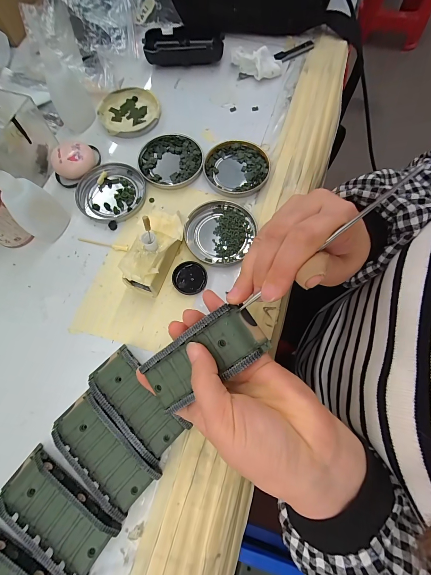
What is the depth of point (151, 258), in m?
0.24
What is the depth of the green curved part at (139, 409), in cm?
24.0
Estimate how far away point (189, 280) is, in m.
0.28
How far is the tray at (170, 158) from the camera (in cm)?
33.0
